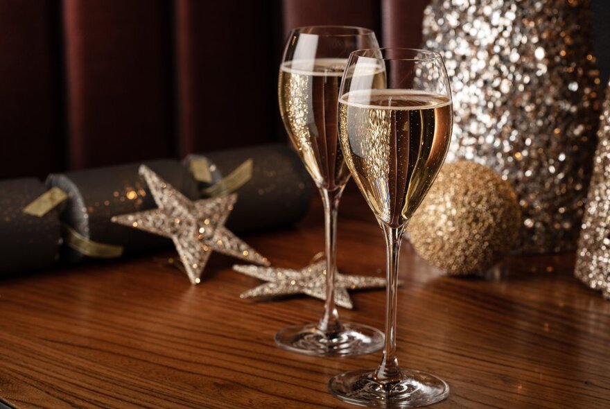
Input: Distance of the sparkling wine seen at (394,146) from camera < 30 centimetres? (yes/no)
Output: No
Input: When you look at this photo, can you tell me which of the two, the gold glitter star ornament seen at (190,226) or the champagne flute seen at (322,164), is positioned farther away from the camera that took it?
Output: gold glitter star ornament
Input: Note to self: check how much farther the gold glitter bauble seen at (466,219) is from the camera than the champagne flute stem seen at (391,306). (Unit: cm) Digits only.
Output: 18.6
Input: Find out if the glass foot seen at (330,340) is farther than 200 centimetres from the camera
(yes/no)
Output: No
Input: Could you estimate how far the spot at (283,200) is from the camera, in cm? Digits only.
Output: 112.5
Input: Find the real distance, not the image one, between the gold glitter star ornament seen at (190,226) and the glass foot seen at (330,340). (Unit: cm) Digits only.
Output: 20.8
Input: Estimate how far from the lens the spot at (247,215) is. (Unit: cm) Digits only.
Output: 111.0
